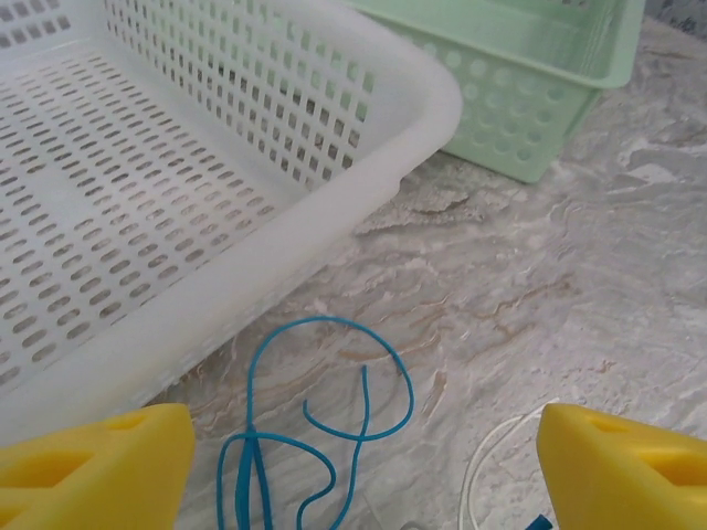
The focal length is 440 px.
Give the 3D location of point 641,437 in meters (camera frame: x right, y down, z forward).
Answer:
(0.048, 0.029, 0.073)

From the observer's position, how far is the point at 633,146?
0.321 metres

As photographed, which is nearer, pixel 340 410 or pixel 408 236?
pixel 340 410

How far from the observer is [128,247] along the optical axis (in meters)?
0.227

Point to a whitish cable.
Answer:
[474,463]

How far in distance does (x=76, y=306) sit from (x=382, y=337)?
149mm

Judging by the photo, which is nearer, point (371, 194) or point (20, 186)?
point (371, 194)

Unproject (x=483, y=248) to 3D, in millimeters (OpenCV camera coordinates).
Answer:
(73, -10, 254)

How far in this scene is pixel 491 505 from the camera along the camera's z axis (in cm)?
17.8

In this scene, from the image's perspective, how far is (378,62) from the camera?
0.177 metres

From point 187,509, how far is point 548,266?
0.715 feet

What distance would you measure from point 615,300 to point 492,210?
8.7cm

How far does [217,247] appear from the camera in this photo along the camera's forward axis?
0.756 feet

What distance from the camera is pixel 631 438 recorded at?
72mm

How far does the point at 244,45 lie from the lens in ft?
0.742

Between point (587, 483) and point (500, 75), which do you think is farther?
point (500, 75)

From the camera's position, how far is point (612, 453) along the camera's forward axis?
68mm

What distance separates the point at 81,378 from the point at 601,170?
0.325 meters
